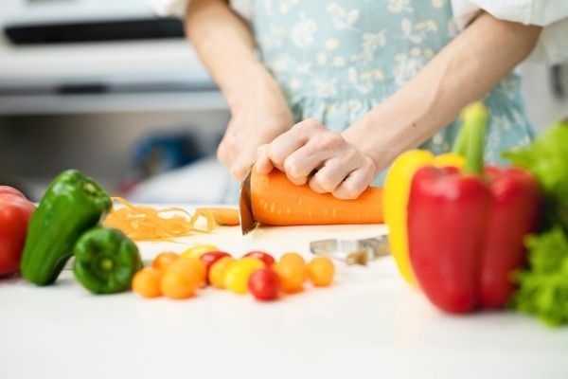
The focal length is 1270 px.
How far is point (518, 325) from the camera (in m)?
0.775
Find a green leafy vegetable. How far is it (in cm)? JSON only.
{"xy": [549, 171], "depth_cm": 76.6}
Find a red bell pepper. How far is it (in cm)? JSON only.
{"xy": [470, 227], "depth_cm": 76.8}
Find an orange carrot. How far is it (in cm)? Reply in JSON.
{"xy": [309, 204], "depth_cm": 107.6}
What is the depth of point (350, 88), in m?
1.321
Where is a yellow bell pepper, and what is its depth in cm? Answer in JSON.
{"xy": [401, 196], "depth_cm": 82.9}
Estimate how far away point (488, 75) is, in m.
1.251
